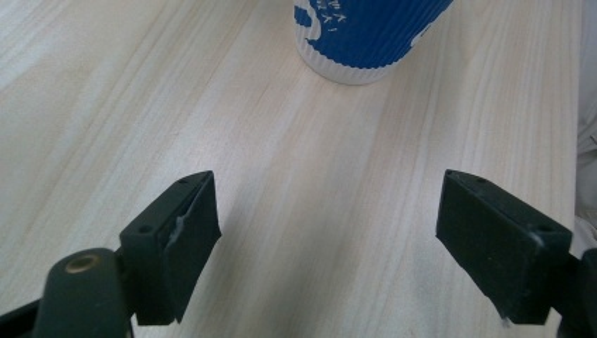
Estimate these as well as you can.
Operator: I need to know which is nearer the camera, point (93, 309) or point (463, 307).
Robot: point (93, 309)
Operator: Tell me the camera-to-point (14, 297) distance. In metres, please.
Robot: 0.105
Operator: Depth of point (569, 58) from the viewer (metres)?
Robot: 0.187
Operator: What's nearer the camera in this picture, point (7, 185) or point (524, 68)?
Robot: point (7, 185)
